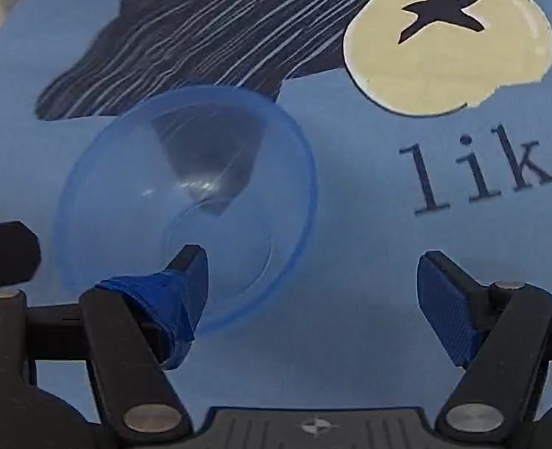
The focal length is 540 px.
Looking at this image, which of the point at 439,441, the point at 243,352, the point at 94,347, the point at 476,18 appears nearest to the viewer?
the point at 439,441

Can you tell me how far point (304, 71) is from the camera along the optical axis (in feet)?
0.865

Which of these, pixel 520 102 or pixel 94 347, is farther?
pixel 520 102

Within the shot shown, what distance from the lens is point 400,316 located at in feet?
0.660

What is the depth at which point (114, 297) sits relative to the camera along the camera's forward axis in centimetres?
9.5

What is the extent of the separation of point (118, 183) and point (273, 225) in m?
0.068

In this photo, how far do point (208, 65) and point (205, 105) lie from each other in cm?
7.2

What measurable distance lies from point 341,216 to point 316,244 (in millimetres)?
16

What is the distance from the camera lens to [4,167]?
0.937ft

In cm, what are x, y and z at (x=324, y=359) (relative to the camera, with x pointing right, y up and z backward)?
(1.8, -5.1, -20.2)

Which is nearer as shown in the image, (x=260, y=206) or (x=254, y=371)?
(x=254, y=371)

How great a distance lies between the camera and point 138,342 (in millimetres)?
79

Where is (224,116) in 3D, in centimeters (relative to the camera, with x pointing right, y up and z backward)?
(-2.1, 4.3, -21.9)

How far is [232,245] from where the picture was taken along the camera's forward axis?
0.760ft

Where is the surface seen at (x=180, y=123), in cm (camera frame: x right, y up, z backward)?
(-4.0, 4.1, -22.5)

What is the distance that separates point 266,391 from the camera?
0.661ft

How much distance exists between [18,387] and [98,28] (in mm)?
305

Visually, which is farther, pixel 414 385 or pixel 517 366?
pixel 414 385

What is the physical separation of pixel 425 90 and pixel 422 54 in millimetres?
23

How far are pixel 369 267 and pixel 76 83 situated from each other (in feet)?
0.661

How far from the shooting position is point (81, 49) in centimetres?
31.6

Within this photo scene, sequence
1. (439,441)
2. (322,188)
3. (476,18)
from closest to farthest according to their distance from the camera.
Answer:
(439,441) < (322,188) < (476,18)

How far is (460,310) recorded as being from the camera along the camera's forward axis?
10.1 cm
